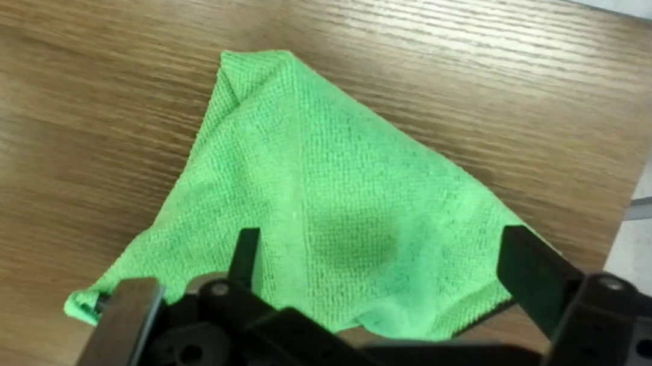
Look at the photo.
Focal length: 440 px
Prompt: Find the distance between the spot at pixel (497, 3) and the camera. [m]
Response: Close to 0.21 meters.

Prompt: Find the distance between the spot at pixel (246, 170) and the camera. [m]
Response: Close to 0.20 meters.

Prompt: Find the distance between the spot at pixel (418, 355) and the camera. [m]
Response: Close to 0.09 meters.

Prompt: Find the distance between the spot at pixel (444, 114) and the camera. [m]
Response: Close to 0.22 meters.

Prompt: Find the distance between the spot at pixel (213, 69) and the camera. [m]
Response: Close to 0.21 meters.

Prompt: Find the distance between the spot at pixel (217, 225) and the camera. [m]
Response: Close to 0.20 meters.

